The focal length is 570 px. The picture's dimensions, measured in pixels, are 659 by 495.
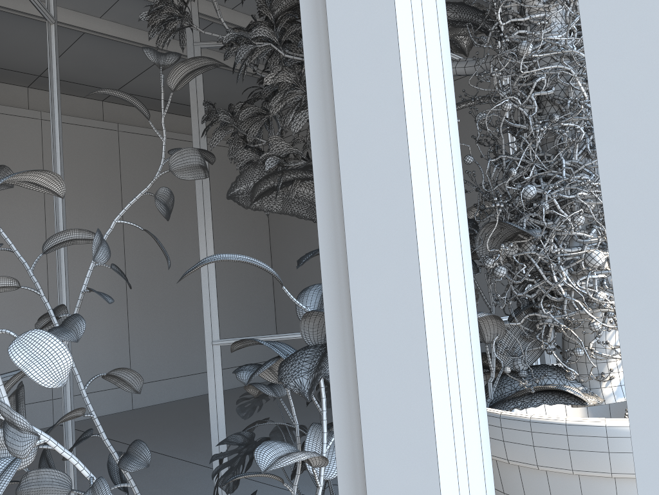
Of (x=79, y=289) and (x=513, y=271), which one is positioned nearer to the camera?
(x=513, y=271)

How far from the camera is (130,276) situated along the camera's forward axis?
305 inches

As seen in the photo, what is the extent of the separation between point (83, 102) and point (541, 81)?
8137mm

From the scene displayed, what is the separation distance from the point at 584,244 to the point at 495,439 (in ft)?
1.18

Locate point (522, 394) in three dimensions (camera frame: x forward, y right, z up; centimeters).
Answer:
(100, 34, -26)

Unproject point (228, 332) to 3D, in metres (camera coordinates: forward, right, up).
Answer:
(8.73, -1.54, -1.30)

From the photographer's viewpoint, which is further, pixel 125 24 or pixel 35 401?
pixel 35 401

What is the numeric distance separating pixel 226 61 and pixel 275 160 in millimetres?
5997

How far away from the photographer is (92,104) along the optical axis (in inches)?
319

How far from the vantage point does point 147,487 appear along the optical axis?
13.8 ft

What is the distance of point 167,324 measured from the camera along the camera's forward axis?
8035 millimetres

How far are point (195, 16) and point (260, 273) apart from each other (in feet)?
24.0

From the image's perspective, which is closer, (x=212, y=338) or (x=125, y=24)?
(x=212, y=338)

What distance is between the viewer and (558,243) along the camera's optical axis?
3.24 ft

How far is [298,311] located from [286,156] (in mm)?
725

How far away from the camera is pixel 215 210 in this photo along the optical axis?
882cm

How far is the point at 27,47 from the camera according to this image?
6.41m

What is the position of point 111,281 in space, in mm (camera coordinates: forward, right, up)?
(7543, -2879, -447)

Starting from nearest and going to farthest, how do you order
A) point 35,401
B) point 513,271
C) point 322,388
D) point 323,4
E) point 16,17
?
point 323,4, point 322,388, point 513,271, point 16,17, point 35,401

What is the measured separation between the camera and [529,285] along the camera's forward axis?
8.63ft

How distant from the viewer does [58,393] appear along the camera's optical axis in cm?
693

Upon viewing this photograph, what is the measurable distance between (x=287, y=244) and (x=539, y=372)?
26.9 ft

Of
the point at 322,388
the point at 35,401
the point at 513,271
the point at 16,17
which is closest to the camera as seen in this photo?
the point at 322,388
